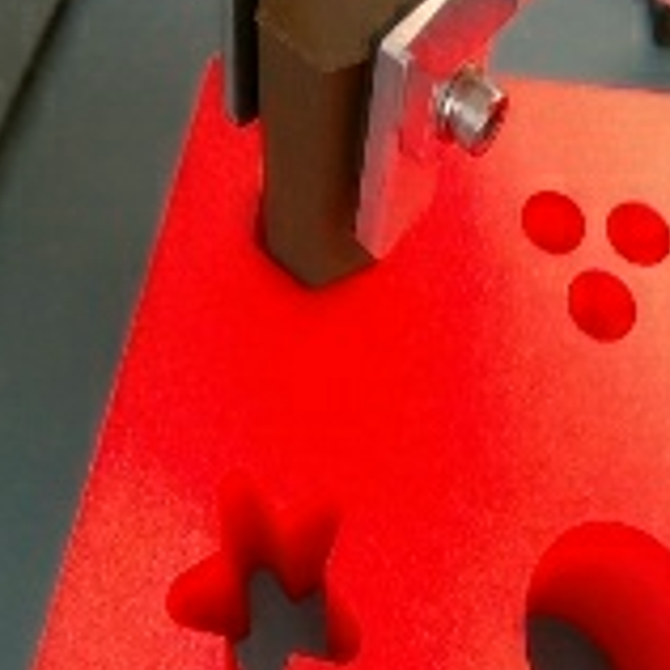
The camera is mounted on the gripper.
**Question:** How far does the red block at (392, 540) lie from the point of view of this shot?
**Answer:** 0.133 m.

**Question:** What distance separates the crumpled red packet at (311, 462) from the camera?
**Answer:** No crumpled red packet in this image.

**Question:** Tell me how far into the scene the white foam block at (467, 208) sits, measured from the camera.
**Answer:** Can't see any white foam block.

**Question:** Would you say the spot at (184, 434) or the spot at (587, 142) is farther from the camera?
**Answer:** The spot at (587, 142).

